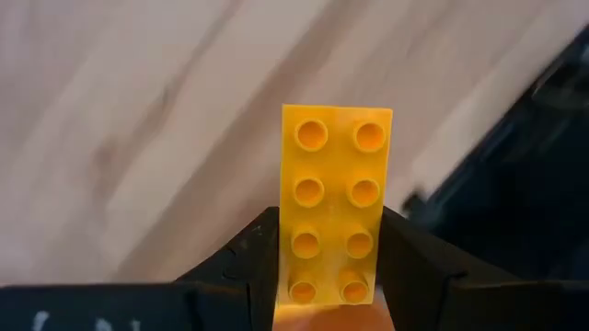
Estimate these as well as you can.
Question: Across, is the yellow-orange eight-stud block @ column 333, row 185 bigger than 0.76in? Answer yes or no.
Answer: yes

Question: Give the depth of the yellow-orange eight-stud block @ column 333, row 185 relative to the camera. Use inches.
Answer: 3.5in

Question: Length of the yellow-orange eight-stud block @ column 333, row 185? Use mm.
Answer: 61mm

